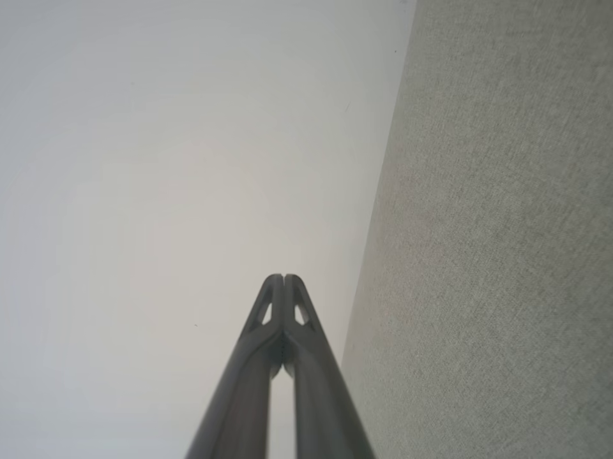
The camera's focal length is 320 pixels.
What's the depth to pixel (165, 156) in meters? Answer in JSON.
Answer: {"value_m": 0.475}
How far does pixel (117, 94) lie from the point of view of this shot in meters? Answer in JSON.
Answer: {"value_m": 0.425}
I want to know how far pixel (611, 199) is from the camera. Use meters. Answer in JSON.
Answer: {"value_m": 0.123}
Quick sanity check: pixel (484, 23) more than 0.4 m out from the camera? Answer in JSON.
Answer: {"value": false}
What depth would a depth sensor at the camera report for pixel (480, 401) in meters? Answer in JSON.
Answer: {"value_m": 0.195}
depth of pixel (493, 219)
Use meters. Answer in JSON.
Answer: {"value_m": 0.184}
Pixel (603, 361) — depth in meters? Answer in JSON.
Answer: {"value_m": 0.126}
